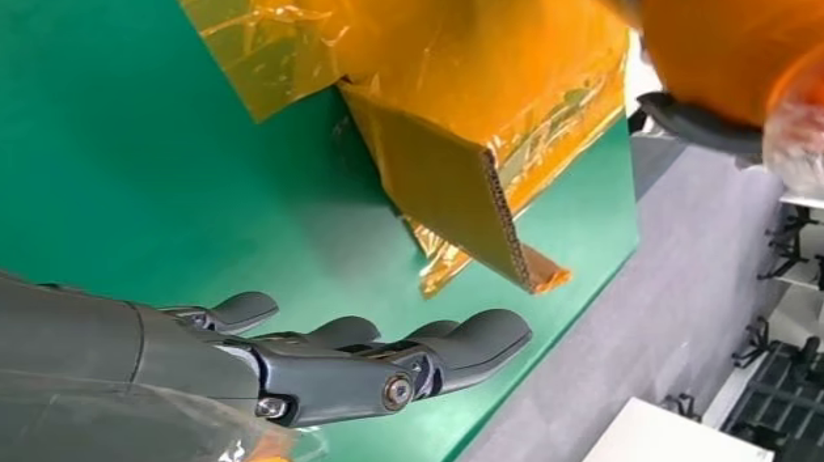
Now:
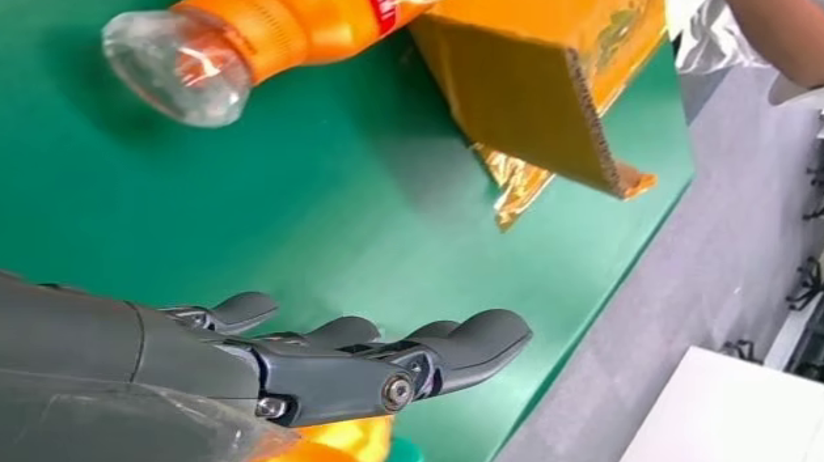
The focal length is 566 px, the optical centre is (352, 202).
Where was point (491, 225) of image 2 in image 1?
[415, 292]
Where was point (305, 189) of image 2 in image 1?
[215, 253]
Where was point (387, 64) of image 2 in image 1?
[320, 131]
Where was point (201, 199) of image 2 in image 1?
[98, 262]
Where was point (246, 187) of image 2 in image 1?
[150, 251]
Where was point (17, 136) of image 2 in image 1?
out of view
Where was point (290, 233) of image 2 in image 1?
[194, 296]
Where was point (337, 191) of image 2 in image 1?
[250, 256]
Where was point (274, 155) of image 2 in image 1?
[184, 219]
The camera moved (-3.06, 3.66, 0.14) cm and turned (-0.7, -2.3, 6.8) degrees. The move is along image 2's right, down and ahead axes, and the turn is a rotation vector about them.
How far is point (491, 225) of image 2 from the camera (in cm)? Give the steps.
In image 1: (415, 292)
Lens distortion: small
Corrected for the turn = (415, 292) rotated by (0.7, 2.3, -6.8) degrees = (448, 276)
Disparity in y = 276 − 225 = 51 px
Pixels from centre = 276 − 202 = 74 px
Depth = (focal length × move down − pixels from centre × move ahead) / disparity = (566 × 3.66 − 74 × 0.14) / 51 = (2071.56 − 10.36) / 51 = 2061.2 / 51 = 40.4 cm
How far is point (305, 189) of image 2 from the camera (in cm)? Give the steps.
In image 1: (215, 253)
Lens distortion: small
Corrected for the turn = (215, 253) rotated by (0.7, 2.3, -6.8) degrees = (245, 260)
Disparity in y = 260 − 189 = 71 px
Pixels from centre = 260 − 202 = 58 px
Depth = (focal length × move down − pixels from centre × move ahead) / disparity = (566 × 3.66 − 58 × 0.14) / 71 = (2071.56 − 8.12) / 71 = 2063.44 / 71 = 29.1 cm
